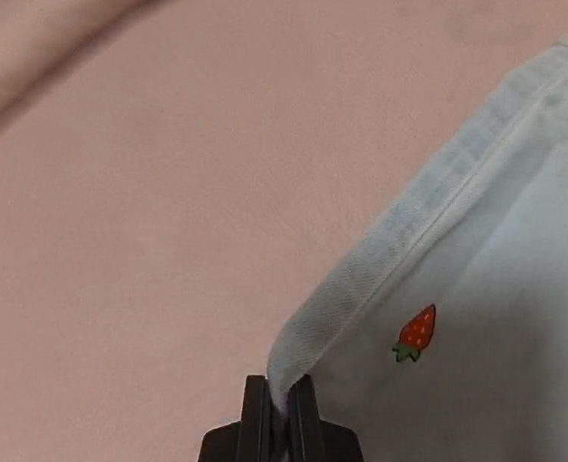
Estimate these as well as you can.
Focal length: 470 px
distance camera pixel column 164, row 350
13.8cm
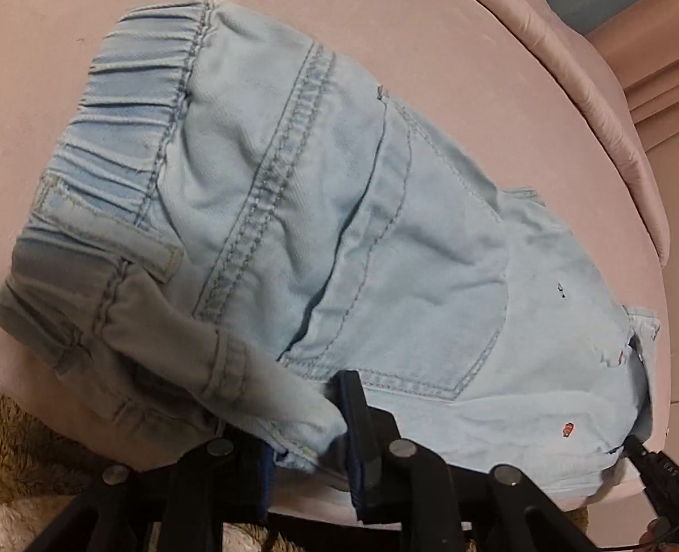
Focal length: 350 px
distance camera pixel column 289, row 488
10.7cm
